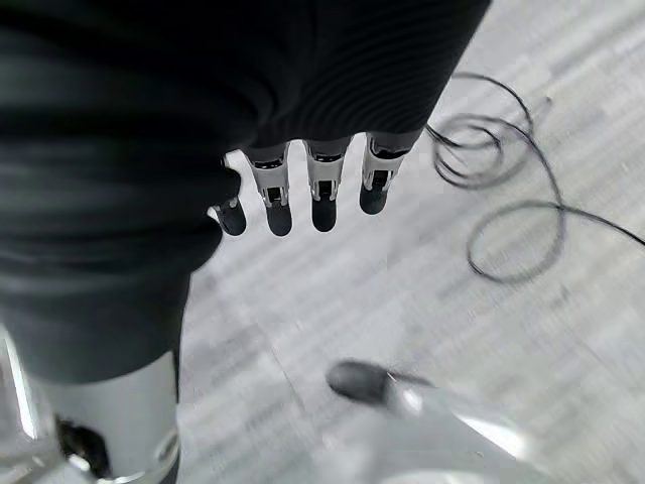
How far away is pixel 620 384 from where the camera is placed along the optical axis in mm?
533

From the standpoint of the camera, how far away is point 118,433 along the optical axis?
0.066 metres

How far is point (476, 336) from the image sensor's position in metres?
0.587

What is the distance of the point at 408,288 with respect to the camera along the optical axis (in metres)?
0.624

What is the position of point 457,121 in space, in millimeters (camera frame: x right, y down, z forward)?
(321, -290, 678)

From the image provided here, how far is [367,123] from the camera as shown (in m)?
0.094

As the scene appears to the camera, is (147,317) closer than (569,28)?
Yes

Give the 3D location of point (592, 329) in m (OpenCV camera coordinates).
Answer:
(0.504, 0.125, 0.559)

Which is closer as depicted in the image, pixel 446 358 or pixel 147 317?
pixel 147 317

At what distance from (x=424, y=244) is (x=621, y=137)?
1.454 feet

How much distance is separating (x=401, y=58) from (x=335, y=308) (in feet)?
1.925

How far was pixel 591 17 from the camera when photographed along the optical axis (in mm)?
686

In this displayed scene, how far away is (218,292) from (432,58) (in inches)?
25.42

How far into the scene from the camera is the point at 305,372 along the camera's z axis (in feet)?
2.035

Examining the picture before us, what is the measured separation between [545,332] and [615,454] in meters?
0.217

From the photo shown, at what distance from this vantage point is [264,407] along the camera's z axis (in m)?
0.616

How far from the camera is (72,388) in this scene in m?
0.061

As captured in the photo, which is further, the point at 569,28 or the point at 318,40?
the point at 569,28

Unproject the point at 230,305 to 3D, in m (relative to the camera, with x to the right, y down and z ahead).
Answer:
(-0.158, 0.098, 0.662)

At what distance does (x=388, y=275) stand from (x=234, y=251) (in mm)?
327

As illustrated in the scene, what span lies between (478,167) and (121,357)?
73.7cm
